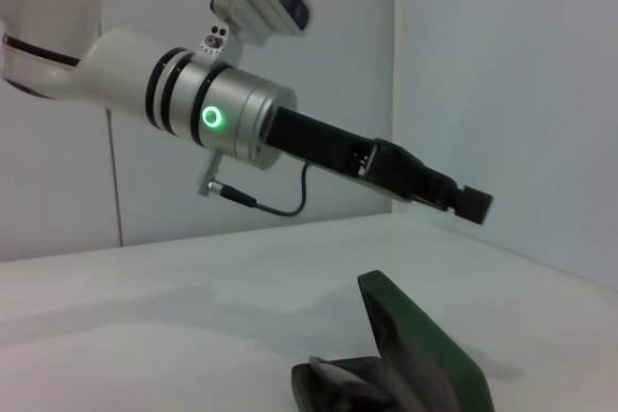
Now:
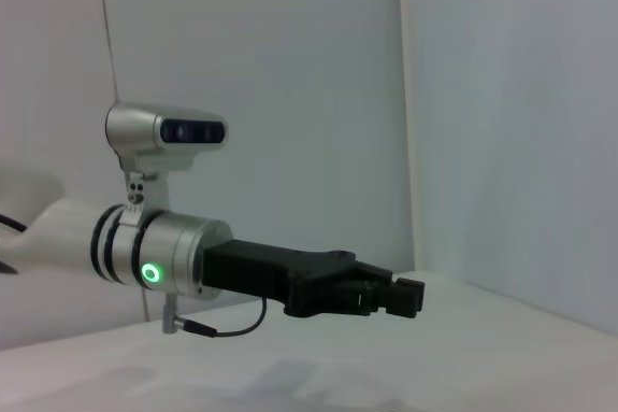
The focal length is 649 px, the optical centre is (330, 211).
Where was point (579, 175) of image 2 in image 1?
[562, 120]
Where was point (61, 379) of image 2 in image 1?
[34, 295]
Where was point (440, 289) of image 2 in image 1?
[415, 231]
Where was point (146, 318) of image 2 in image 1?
[121, 244]
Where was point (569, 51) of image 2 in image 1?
out of view
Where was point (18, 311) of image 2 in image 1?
out of view
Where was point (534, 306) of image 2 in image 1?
[507, 249]
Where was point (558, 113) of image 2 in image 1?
[546, 56]
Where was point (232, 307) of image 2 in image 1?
[208, 237]
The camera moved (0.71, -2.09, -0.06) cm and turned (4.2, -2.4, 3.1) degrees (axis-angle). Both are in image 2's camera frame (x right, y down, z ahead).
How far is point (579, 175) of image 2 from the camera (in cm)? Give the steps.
In image 1: (562, 120)
Lens distortion: small
Without the rotation = (562, 120) rotated by (-4.2, 2.4, -3.1) degrees = (587, 154)
Disparity in y = 154 - 175 = -21 px
Pixels from centre = 154 - 211 = -57 px
Depth = (focal length · move down - pixels from centre · move ahead) / disparity = (649 · (-2.09) - (-57) · (-0.06)) / (-21) = (-1356.41 - 3.42) / (-21) = -1359.83 / (-21) = 64.8 cm
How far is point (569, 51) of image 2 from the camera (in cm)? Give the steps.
In image 1: out of view, so can't triangulate
Depth by eye ≈ 62.6 cm
